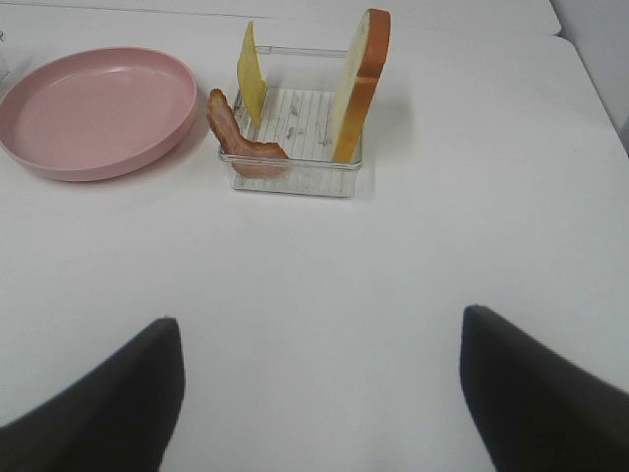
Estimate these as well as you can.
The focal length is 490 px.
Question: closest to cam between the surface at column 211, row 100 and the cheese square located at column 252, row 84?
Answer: surface at column 211, row 100

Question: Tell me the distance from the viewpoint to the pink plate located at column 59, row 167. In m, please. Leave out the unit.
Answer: 0.485

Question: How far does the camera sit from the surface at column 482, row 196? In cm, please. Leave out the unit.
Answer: 48.1

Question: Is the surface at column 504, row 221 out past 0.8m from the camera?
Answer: no

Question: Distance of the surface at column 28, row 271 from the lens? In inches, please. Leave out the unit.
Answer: 16.5

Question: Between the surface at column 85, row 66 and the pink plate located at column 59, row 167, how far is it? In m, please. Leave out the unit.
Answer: 0.164

